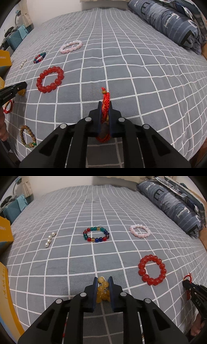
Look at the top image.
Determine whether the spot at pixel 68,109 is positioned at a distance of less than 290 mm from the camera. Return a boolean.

True

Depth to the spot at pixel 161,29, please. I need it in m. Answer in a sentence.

The spot at pixel 161,29 appears at a camera distance of 0.363 m.

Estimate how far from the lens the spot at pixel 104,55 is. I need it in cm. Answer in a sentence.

The range from the camera to the spot at pixel 104,55 is 19.3 cm.

